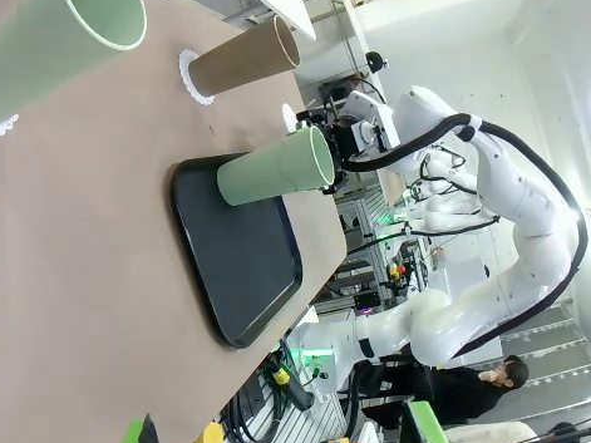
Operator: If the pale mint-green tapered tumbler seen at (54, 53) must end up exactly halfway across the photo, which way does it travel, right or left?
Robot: right
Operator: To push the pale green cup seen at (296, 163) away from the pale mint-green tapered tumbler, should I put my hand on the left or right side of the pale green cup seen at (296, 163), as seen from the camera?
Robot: left
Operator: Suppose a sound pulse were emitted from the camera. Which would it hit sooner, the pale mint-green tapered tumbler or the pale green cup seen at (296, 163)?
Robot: the pale mint-green tapered tumbler
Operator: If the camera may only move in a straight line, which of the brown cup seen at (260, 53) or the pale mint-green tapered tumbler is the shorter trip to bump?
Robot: the pale mint-green tapered tumbler
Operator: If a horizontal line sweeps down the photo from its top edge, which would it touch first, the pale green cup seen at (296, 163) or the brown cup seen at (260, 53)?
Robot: the brown cup
